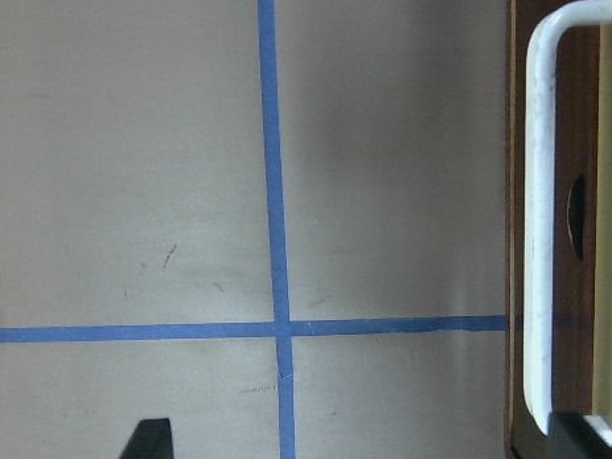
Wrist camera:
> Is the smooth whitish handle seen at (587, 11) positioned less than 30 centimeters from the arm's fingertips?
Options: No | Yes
Yes
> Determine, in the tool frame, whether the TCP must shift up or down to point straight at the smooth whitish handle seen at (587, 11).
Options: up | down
up
